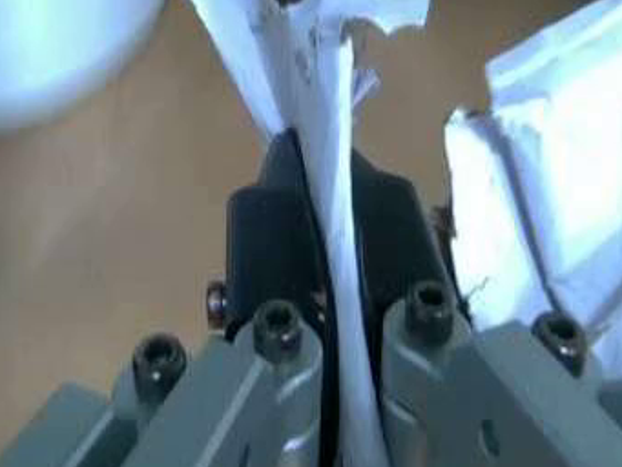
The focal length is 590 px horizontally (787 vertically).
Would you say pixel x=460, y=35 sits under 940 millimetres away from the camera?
yes
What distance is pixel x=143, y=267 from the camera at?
about 385 millimetres
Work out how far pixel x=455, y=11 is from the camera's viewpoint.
about 584 millimetres
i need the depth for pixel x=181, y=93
about 479 millimetres
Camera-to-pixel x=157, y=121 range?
about 458 millimetres
